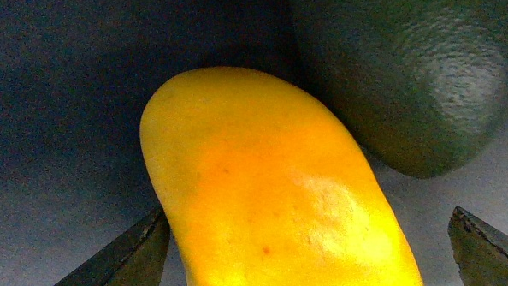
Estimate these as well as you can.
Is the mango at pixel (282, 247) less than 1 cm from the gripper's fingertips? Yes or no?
No.

